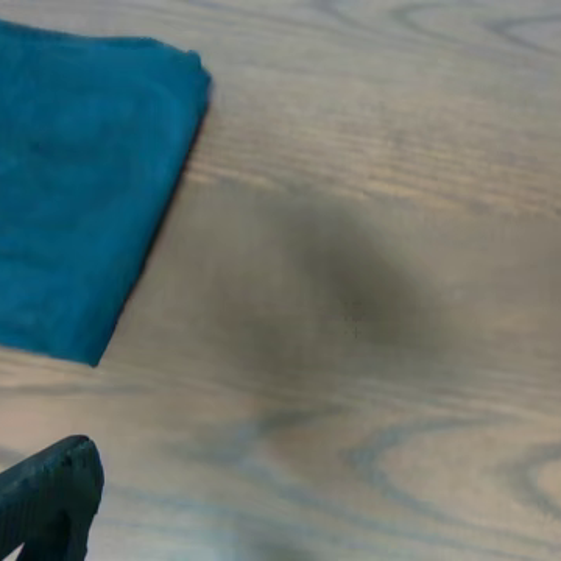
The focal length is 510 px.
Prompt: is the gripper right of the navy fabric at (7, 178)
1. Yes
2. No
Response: 1.

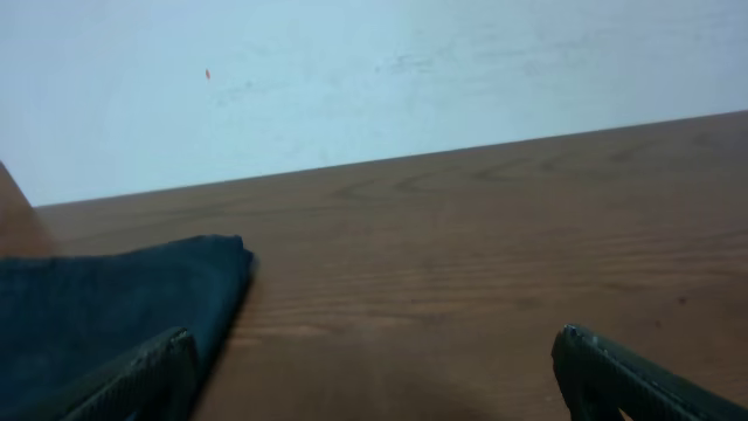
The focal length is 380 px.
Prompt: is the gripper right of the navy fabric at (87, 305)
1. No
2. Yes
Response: 2.

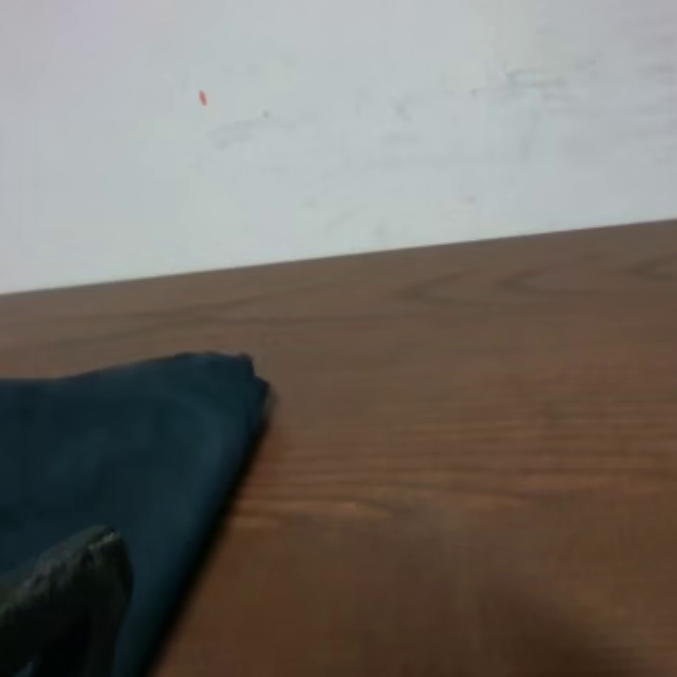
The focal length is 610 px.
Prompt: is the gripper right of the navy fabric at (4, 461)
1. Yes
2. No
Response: 1.

